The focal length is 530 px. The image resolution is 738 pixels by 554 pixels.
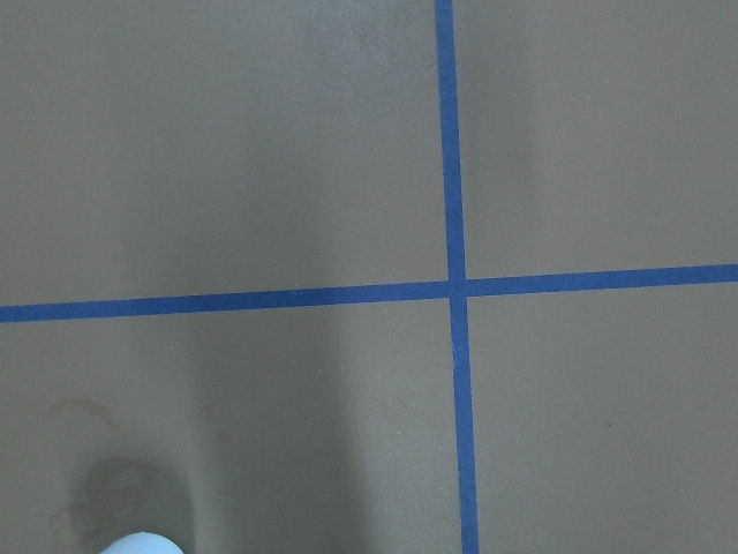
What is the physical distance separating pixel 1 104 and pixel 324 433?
27.1cm

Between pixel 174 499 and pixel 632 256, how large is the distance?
1.001 feet

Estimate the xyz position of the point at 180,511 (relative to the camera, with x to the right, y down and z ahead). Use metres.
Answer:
(-0.114, 0.143, 0.321)

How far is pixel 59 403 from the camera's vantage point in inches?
12.60

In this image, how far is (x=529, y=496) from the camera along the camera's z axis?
1.028ft

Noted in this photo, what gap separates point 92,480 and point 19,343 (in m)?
0.094

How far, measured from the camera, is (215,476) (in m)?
0.319

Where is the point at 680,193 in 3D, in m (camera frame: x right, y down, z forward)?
(0.176, -0.046, 0.300)

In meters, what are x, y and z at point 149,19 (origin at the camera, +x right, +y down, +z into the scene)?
(-0.126, -0.147, 0.305)

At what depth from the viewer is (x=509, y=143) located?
0.990 ft

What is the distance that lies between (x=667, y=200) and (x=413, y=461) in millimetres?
209

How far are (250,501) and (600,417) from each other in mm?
213

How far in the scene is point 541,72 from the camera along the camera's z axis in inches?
11.76

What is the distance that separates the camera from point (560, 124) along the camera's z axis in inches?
11.81

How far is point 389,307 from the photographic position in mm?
310

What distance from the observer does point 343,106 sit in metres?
0.304

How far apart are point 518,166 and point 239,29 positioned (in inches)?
6.98

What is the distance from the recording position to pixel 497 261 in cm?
30.6
